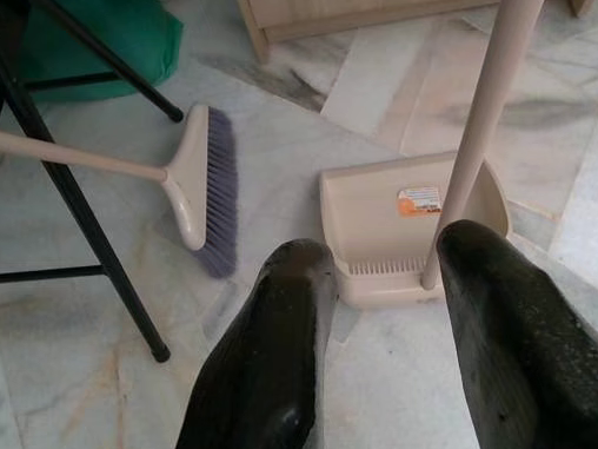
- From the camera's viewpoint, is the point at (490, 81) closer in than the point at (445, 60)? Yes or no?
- Yes
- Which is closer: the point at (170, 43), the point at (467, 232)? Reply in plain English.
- The point at (467, 232) is nearer the lens.
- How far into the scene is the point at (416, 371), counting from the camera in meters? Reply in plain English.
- Close to 0.63 meters.
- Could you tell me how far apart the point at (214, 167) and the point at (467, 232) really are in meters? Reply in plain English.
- ~0.66 meters
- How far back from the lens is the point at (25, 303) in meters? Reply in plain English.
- About 0.77 meters.
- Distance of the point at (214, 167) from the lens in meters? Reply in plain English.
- Roughly 0.73 meters.
